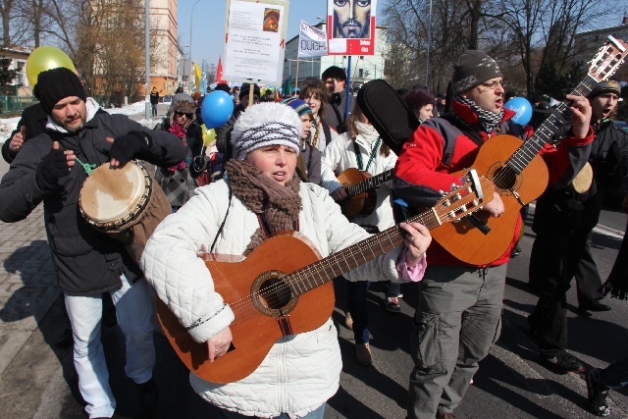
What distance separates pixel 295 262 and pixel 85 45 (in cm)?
3843

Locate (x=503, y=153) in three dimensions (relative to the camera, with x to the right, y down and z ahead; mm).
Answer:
(998, -294, 2564)

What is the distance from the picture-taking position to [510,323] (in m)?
4.65

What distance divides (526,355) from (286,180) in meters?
2.98

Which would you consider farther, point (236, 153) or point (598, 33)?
point (598, 33)

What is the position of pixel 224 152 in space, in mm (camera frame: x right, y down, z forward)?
(-814, -516, 4426)

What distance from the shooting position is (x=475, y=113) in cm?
267

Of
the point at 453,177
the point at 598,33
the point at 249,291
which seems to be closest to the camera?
the point at 249,291

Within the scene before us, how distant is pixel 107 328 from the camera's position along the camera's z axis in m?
4.34

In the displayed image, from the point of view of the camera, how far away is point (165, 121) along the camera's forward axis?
5.26 m

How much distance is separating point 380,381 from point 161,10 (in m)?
75.7

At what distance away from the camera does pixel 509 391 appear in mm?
3520

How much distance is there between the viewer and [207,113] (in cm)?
545

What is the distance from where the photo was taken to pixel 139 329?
297 cm

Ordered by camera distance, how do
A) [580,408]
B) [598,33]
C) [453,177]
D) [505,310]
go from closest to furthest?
1. [453,177]
2. [580,408]
3. [505,310]
4. [598,33]

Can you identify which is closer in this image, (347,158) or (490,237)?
(490,237)

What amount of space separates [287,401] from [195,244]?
78cm

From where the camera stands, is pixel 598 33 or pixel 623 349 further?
pixel 598 33

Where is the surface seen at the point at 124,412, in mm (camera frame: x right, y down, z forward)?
(-1252, 1340, 3219)

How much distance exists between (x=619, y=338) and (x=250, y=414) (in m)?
3.80

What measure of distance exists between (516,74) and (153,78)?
44887 mm

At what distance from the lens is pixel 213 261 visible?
1944mm

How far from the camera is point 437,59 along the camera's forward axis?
2970 cm
